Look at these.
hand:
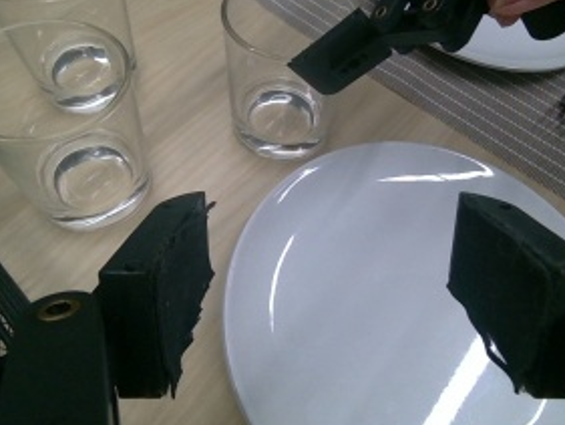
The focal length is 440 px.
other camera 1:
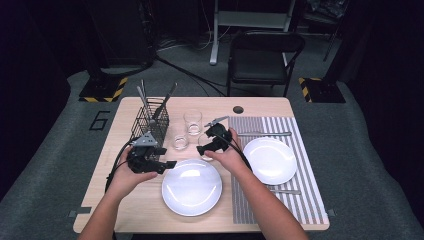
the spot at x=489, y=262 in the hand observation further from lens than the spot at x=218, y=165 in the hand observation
Nope.
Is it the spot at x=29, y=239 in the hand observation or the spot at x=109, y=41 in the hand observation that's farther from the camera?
spot at x=29, y=239 in the hand observation
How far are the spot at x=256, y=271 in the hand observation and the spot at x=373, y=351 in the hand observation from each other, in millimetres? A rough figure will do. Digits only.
71
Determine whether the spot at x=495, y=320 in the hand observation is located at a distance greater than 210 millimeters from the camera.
Nope.
